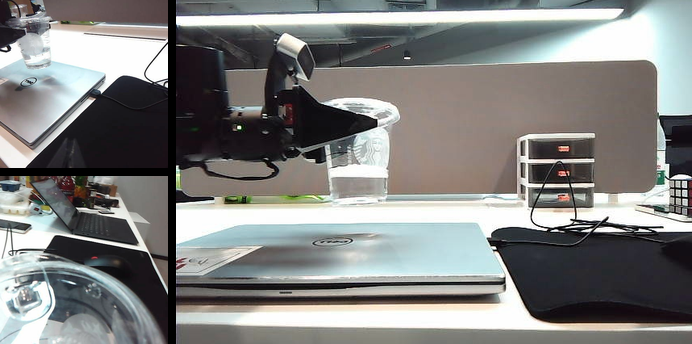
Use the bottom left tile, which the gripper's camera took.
The estimated depth of the mouse near (108, 265) from the camera is 42.2 centimeters.
From the hand's current position, the mouse near (108, 265) is to the right.
